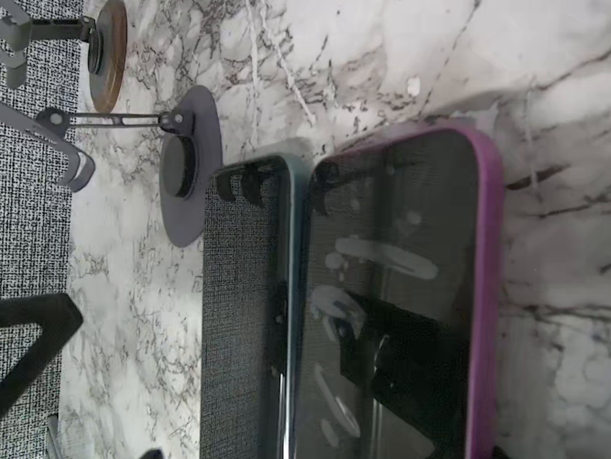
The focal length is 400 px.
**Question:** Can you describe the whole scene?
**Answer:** A pink-purple edged phone and a teal-edged phone lie next to each other on a white and grey marbled surface, with reflections on their dark screens. Near the upper left are two stands with thin arms, one with a purplish base and one with a brown base. A speckled grey area runs along the left side, with a black angular part jutting in from the edge.

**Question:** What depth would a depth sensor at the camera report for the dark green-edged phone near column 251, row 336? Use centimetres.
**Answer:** 15.9

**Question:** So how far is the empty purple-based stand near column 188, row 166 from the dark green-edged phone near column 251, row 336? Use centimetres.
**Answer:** 10.5

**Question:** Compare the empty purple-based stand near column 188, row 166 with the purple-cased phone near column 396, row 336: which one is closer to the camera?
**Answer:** purple-cased phone

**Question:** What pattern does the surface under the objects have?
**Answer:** White marble with dark veins

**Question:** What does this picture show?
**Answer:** Two dark-screened phones with coloured edges lie side by side on a marble-patterned surface, near two small stands with rounded bases.

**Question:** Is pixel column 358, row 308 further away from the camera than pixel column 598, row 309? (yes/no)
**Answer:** Yes

